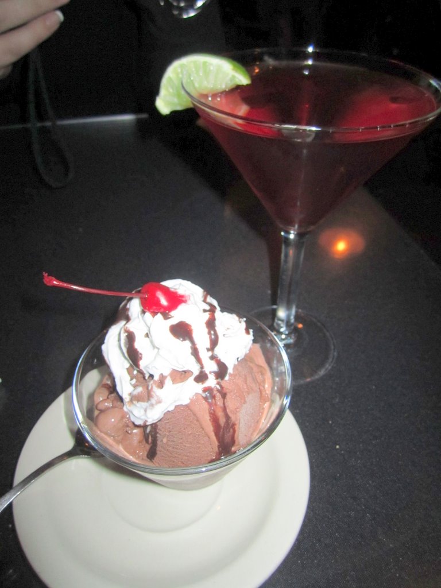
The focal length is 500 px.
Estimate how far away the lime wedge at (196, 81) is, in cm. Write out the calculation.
Endpoints: (155, 107), (245, 69)
Physical size: about 5.3 cm
Size in pixels = sqrt((245 - 155)^2 + (107 - 69)^2) = 98 px
Distance from the camera = focal length * physical size / size in pixels = 500 * 5.3 / 98 = 27.0 cm
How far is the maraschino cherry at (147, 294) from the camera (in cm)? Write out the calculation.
Endpoints: (44, 284), (186, 296)
Physical size: about 5.9 cm
Size in pixels = sqrt((186 - 44)^2 + (296 - 284)^2) = 143 px
Distance from the camera = focal length * physical size / size in pixels = 500 * 5.9 / 143 = 20.6 cm
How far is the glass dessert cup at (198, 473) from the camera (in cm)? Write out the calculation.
Endpoints: (72, 402), (290, 402)
Physical size: about 9.6 cm
Size in pixels = 290 - 72 = 218 px
Distance from the camera = focal length * physical size / size in pixels = 500 * 9.6 / 218 = 22.0 cm
